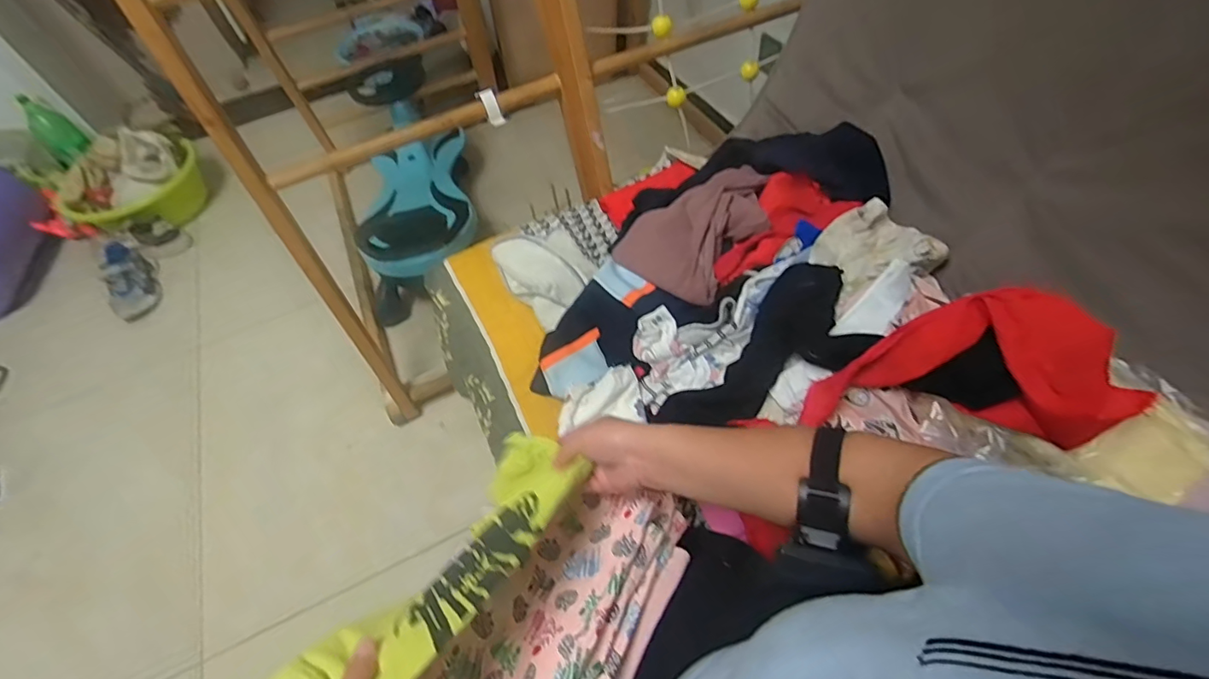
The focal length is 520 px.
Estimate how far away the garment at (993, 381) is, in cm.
56.7
